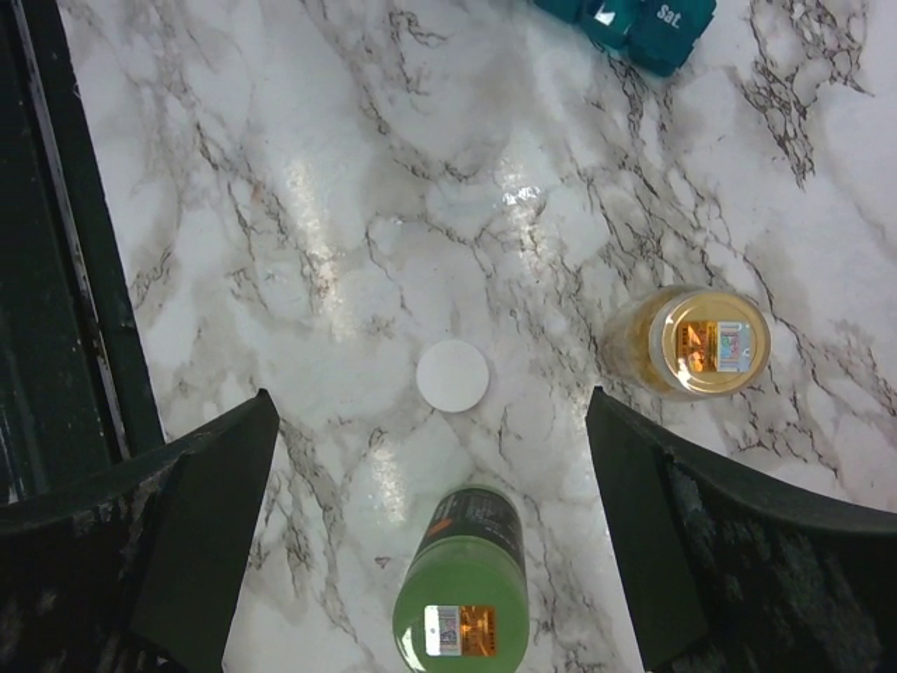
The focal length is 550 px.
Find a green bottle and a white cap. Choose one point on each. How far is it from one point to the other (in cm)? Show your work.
Green bottle: pixel (463, 609), depth ≈ 19.4 cm
White cap: pixel (453, 372), depth ≈ 29.1 cm
Difference across the image ≈ 7.9 cm
Depth difference = 29.1 - 19.4 = 9.7 cm
Total distance = √(difference across the image² + depth difference²) = √(7.9² + 9.7²) = 12.5 cm
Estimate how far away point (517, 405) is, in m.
0.298
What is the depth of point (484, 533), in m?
0.225
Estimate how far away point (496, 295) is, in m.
0.299
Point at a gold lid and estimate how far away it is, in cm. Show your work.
Position in the image: (715, 332)
Opposite edges: (655, 342), (768, 342)
Apparent size = 768 - 655 = 113 px
Actual size ≈ 3.9 cm
Depth = focal length · actual size / apparent size = 550 · 3.9 / 113 = 19.0 cm
